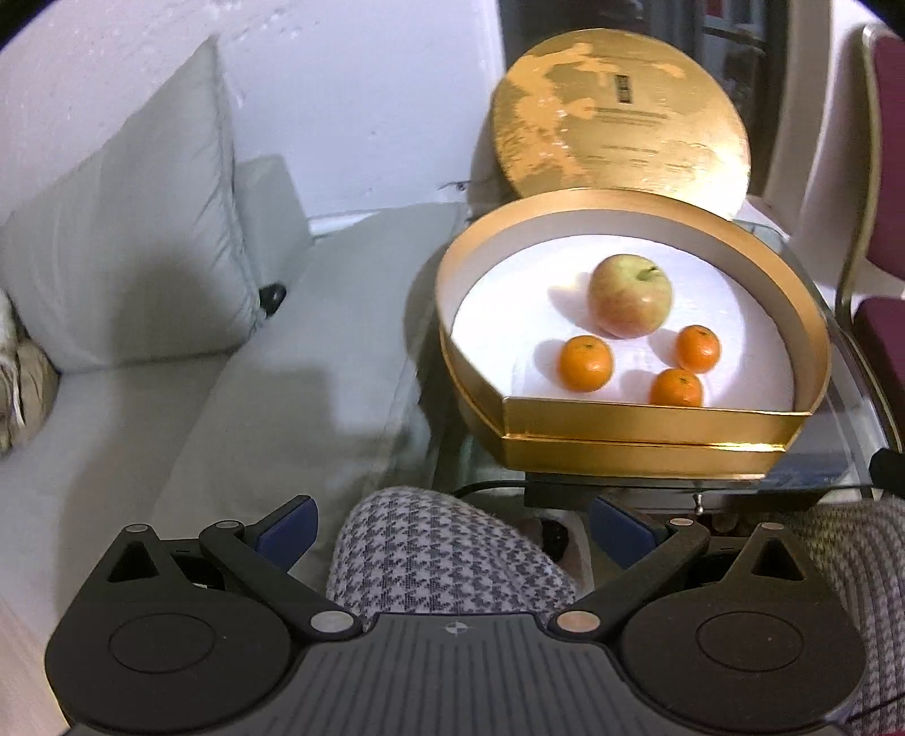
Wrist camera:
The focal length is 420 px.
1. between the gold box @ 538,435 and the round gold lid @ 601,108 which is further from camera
The round gold lid.
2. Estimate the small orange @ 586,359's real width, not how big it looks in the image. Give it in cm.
4 centimeters.
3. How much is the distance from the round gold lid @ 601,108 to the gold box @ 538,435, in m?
0.46 meters.
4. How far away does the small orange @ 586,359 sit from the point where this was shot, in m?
0.32 meters.
